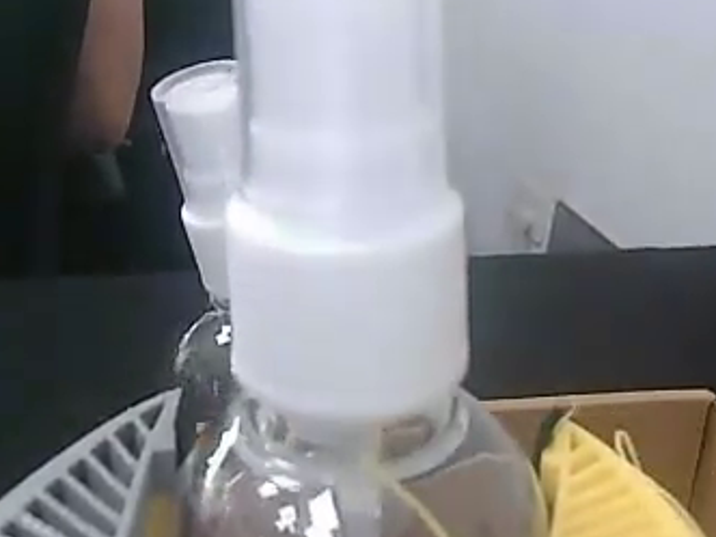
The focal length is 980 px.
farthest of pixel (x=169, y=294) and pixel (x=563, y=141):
pixel (x=563, y=141)
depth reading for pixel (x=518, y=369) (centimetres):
38.4
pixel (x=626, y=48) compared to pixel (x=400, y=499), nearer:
pixel (x=400, y=499)
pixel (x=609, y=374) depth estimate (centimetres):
38.8
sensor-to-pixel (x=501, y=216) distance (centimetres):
162.0
